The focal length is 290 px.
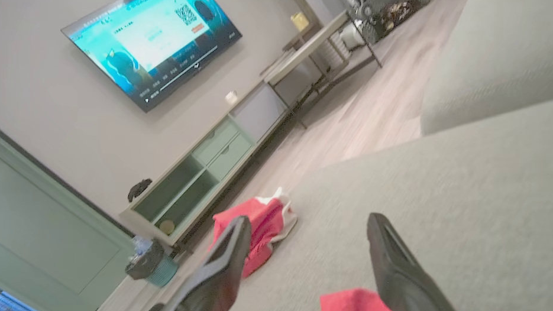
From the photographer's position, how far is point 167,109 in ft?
8.401

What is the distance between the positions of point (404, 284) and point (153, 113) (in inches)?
104.73

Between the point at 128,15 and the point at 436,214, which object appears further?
the point at 128,15

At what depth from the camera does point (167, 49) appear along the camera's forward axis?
100.74 inches

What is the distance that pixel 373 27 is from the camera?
3.068 metres

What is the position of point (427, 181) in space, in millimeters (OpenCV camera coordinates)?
(150, 25, 276)

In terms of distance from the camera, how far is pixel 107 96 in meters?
2.367

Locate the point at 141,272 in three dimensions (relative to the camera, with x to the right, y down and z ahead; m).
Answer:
(-0.860, 0.743, 1.839)

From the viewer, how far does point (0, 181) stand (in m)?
2.460

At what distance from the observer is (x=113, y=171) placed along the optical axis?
2.291 metres

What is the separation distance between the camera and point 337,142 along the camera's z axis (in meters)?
1.667

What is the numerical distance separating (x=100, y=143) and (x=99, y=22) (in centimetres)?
87.0

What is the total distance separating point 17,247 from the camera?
2.451 metres

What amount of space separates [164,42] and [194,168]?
105.1 centimetres

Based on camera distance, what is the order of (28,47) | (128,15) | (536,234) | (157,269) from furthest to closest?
(128,15), (28,47), (157,269), (536,234)

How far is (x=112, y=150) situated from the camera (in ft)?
7.599

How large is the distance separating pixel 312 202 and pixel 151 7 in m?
2.668

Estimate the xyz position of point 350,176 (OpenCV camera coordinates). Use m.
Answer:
(0.107, 0.030, 0.414)

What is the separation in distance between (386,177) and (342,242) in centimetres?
10.4

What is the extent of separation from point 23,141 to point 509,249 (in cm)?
267.6

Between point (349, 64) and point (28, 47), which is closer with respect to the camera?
point (28, 47)

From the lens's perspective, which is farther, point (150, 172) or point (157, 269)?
point (150, 172)

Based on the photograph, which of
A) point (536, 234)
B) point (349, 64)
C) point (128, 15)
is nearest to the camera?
point (536, 234)
